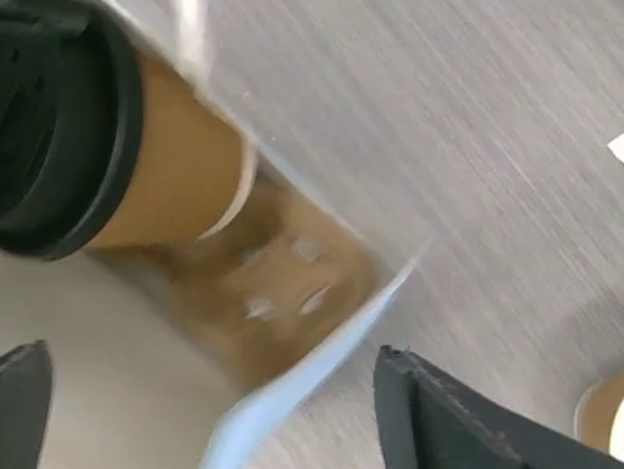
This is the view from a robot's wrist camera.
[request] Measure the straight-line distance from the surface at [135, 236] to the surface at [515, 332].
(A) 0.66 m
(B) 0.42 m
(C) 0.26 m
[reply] C
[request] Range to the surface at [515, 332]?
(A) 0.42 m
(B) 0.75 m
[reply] A
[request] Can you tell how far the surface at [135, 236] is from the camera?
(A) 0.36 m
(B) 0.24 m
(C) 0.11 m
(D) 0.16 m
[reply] B
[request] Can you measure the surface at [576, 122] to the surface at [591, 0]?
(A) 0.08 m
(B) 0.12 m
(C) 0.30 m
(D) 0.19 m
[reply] A
